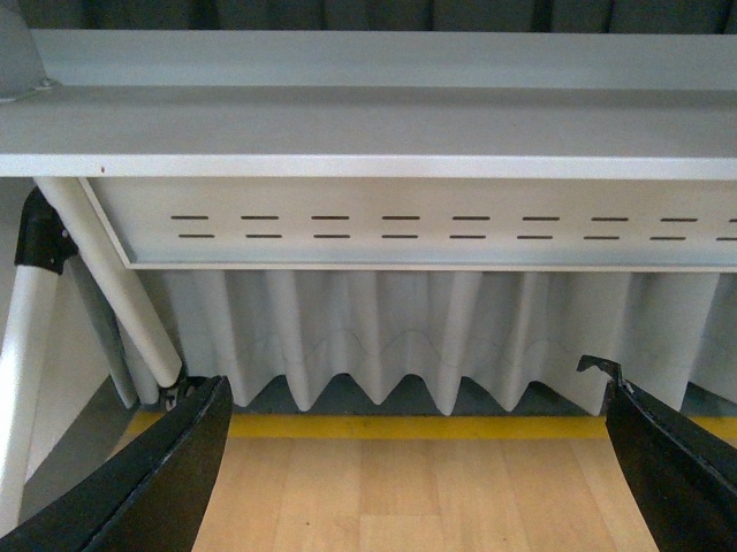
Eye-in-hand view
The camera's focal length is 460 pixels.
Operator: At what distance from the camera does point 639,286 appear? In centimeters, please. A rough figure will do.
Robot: 70 cm
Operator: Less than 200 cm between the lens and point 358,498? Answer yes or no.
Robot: yes
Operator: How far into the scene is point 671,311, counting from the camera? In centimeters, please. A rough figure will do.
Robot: 70 cm
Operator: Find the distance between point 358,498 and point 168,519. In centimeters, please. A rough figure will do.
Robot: 68 cm
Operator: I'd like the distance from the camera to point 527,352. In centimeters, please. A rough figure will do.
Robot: 81 cm
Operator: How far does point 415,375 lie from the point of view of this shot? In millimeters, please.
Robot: 879 mm
